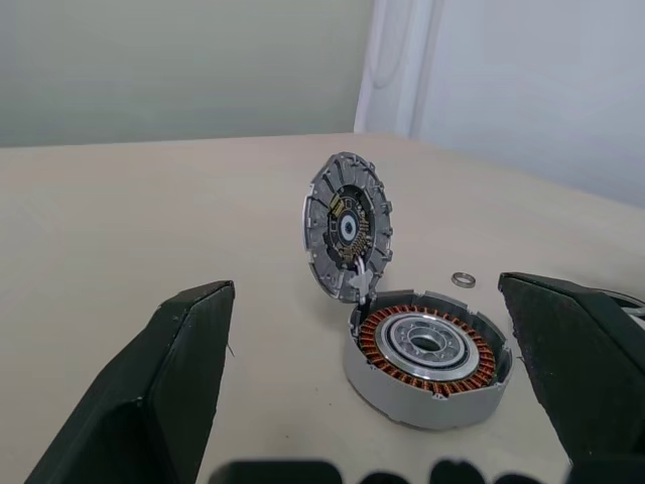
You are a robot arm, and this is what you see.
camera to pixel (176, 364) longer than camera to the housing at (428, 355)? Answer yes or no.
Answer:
No.
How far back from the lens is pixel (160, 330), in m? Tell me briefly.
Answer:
The range from the camera to pixel (160, 330) is 0.072 m.
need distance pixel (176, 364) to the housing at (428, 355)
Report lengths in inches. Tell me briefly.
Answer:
Taking depth into account, pixel (176, 364) and the housing at (428, 355) are 5.9 in apart.
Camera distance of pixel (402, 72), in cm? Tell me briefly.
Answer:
The camera sees pixel (402, 72) at a depth of 98.2 cm.
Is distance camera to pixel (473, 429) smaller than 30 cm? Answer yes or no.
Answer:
Yes.
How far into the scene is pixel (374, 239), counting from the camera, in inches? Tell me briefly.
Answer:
Pixel (374, 239) is at a depth of 9.5 in.
